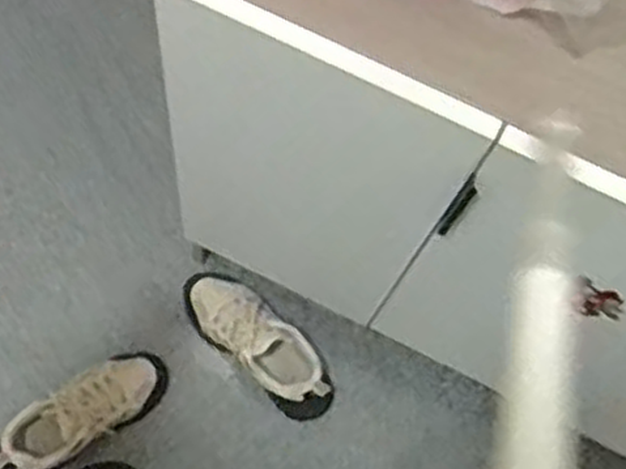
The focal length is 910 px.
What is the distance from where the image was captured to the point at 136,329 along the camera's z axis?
1.440 metres

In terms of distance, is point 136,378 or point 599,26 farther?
point 136,378

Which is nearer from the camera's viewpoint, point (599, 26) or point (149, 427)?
point (599, 26)

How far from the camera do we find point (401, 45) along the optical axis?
2.904ft

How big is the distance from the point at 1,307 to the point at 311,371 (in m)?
0.527

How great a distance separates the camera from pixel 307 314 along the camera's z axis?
1.473 metres

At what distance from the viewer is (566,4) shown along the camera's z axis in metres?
0.693

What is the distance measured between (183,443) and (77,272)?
32.5 cm

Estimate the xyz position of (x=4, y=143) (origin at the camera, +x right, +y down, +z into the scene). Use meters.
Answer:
(-0.521, -0.155, 1.524)

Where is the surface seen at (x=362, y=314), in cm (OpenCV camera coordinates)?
(7.3, 11.8, 135.6)

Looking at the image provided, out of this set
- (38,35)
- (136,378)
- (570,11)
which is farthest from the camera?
(38,35)

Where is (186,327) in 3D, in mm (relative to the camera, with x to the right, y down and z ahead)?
(-200, 147, 1431)

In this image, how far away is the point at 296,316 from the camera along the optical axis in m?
1.470

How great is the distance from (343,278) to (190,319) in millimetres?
263

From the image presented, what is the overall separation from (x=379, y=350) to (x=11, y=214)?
0.632 m

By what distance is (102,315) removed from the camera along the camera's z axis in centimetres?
145.1

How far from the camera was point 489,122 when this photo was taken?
0.716 metres

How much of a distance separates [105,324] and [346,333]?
0.389 meters

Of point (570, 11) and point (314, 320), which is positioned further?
point (314, 320)

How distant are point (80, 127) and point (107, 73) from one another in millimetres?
111

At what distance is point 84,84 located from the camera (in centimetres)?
156.6

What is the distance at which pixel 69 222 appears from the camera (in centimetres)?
146.8

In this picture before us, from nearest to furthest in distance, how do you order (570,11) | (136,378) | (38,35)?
(570,11), (136,378), (38,35)
